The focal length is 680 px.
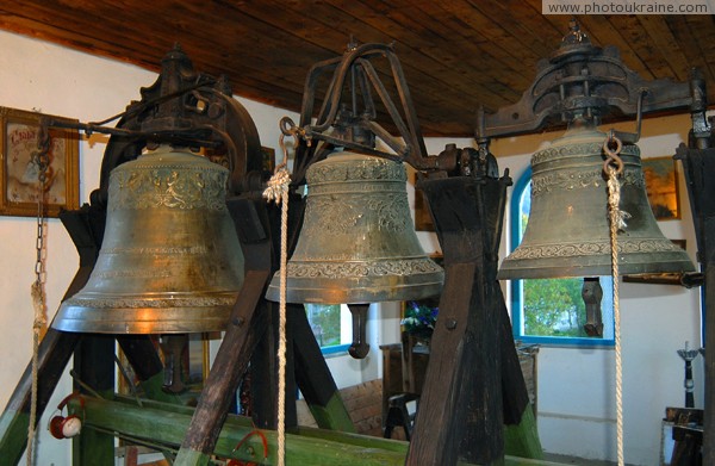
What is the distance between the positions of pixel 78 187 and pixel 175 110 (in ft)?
3.97

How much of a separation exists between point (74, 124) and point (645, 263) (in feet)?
5.39

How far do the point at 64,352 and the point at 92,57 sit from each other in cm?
145

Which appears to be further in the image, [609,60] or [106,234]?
[106,234]

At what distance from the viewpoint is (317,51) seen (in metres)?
3.09

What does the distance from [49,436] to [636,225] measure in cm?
256

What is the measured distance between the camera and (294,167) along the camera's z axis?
1910 mm

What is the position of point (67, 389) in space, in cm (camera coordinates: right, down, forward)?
(-129, 69, 303)

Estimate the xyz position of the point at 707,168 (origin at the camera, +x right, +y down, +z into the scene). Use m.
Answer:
(0.73, -0.13, 1.43)

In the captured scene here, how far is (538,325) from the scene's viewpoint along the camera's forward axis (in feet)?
18.5

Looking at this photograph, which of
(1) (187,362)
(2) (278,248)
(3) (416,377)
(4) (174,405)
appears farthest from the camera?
(3) (416,377)

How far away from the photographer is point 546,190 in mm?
1663

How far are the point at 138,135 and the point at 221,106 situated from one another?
33 cm

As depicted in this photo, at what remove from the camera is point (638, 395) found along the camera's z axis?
4.88m

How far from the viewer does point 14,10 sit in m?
2.57

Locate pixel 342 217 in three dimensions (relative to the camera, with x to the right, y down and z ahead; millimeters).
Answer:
(-36, -38, 1671)

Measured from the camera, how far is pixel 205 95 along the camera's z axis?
2.11 meters

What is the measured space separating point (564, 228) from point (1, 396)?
7.79ft

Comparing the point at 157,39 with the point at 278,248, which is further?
the point at 157,39

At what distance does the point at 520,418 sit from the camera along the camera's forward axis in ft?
6.07

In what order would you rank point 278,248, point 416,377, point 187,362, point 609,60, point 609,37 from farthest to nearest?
point 416,377 → point 187,362 → point 609,37 → point 278,248 → point 609,60

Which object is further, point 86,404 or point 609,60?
point 86,404

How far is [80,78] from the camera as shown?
122 inches
